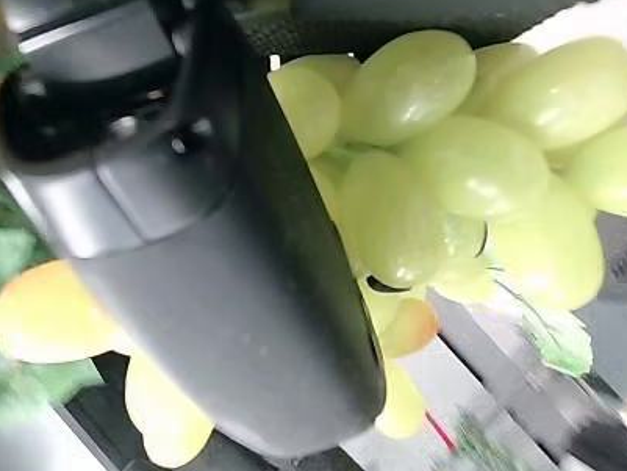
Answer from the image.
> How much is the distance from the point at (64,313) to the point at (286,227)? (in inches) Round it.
2
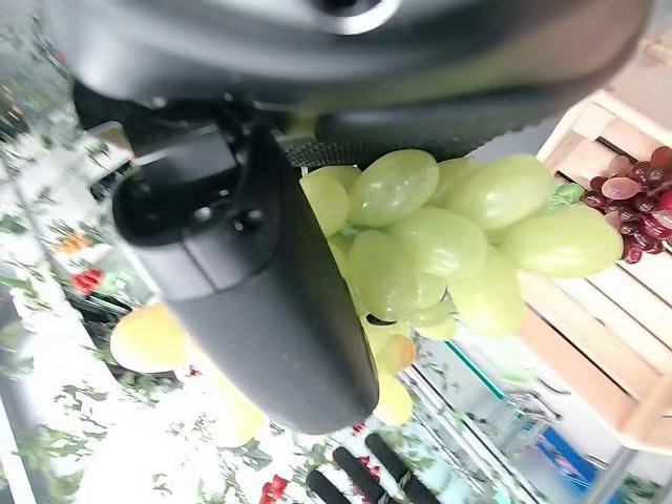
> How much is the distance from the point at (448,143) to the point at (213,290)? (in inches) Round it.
3
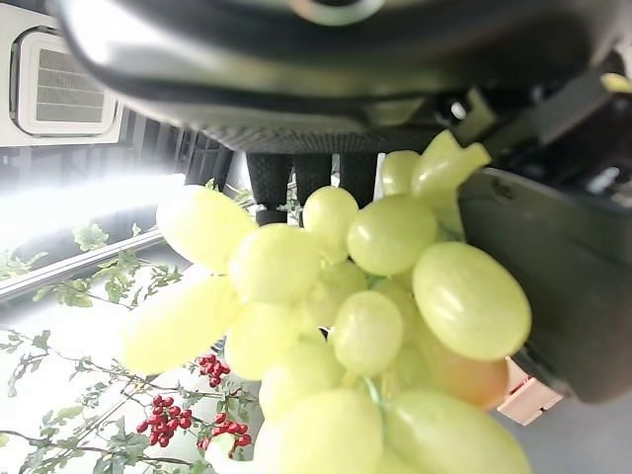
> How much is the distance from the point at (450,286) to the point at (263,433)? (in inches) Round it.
2
